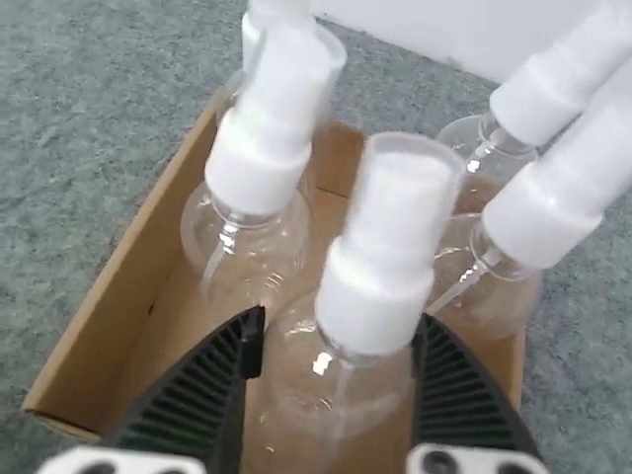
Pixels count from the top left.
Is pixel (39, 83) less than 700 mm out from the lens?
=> yes
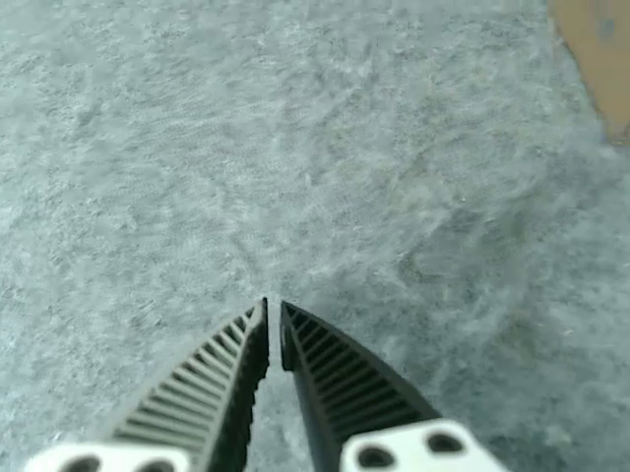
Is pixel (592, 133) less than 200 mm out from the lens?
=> yes
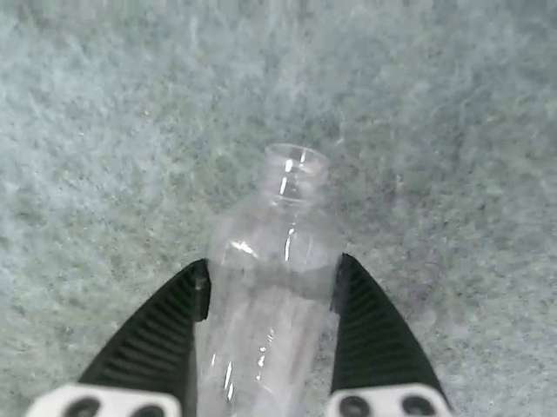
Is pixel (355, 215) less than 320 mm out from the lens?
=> yes
